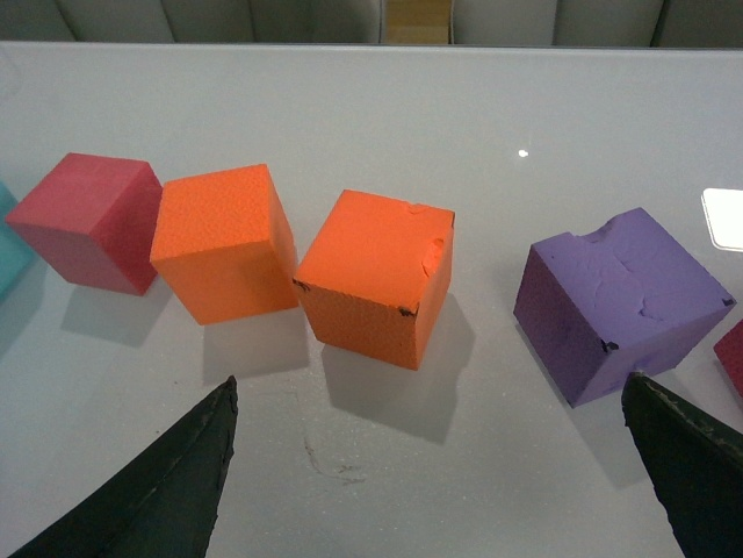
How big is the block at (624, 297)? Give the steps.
Actual span ≈ 8.3 cm
Edges: (527, 336), (702, 266)
Span in pixels = √((702 − 527)² + (336 − 266)²) = 188 px
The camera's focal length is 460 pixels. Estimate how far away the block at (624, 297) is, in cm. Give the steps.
Depth = focal length × actual span ÷ span in pixels = 460 × 8.3 ÷ 188 = 20.3 cm
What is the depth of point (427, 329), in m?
0.247
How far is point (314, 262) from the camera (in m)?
0.218
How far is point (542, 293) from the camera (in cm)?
21.6
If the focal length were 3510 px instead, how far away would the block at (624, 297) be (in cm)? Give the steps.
Depth = focal length × actual span ÷ span in pixels = 3510 × 8.3 ÷ 188 = 155.0 cm
